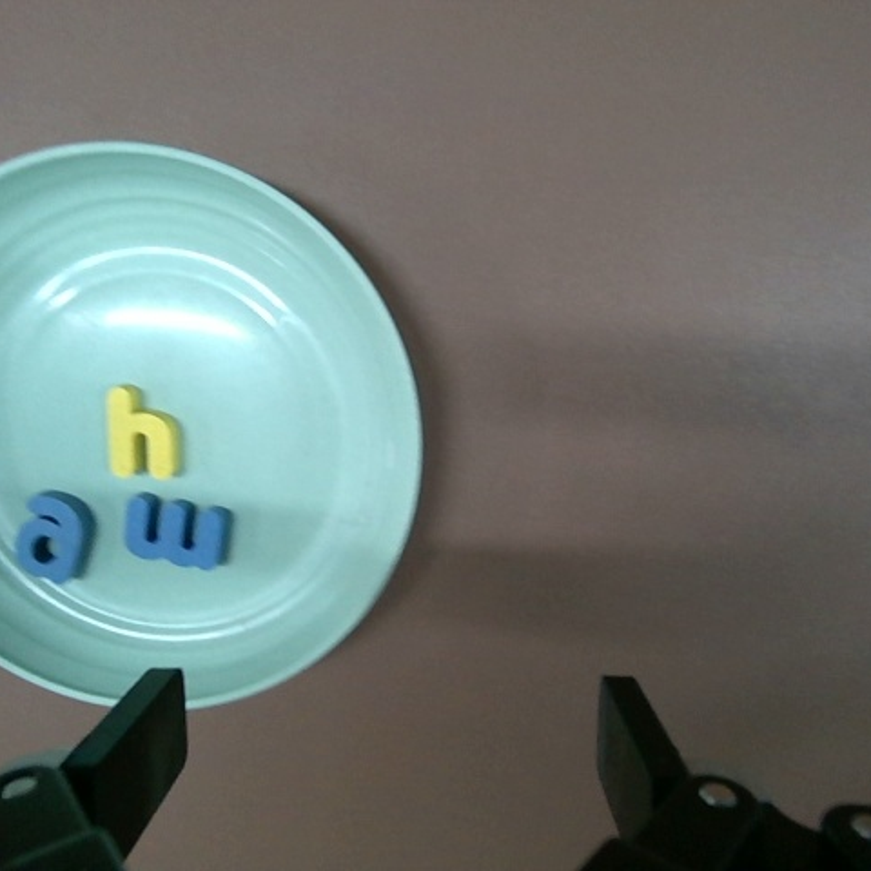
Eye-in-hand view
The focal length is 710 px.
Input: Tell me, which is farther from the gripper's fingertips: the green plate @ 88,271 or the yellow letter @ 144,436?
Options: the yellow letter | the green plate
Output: the green plate
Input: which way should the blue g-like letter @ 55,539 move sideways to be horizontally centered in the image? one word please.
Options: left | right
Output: right
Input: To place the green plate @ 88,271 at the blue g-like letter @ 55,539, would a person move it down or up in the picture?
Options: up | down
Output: down
